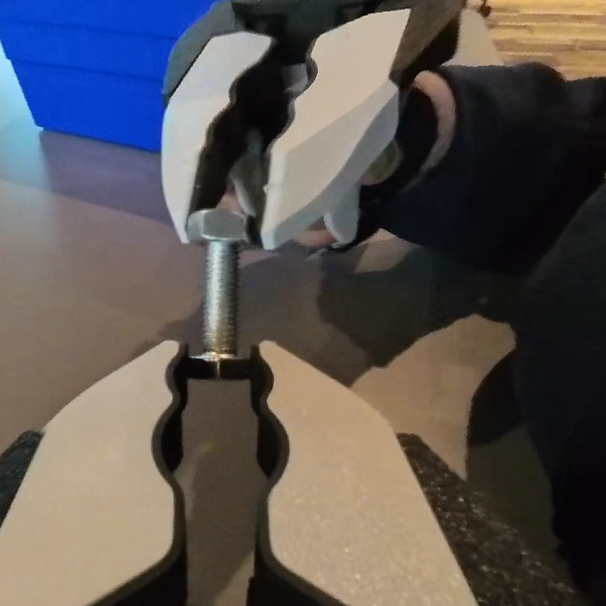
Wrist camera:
[request] For this image, determine the depth of pixel <537, 200>.
[reply] Approx. 26.8 cm.
[request] What's the z-distance of pixel <434, 398> from the camera?
[reply] Approx. 22.6 cm.
[request] Which has the larger depth value, pixel <303, 566> or pixel <430, 388>?
[reply] Pixel <430, 388>.
[request] Is pixel <46, 352> in front of pixel <244, 562>, as seen from the camera?
[reply] Nope.
[request] Can you tell how far pixel <405, 374> is from the camera?
[reply] Approx. 23.6 cm.
[request] what's the real distance pixel <244, 562> to pixel <405, 374>
[reply] Approx. 11.4 cm.
